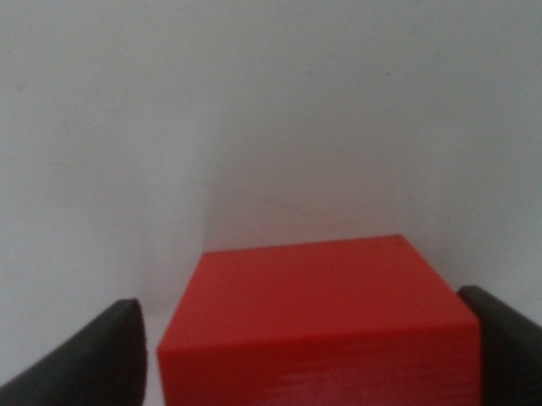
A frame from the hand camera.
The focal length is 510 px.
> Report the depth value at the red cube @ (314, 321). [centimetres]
About 8.9 cm
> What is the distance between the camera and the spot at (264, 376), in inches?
About 3.3 in
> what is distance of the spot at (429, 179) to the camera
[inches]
About 4.9 in
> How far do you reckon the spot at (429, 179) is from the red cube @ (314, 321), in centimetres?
About 5.4 cm
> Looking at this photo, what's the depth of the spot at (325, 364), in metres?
About 0.084 m
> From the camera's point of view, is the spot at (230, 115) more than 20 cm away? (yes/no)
No
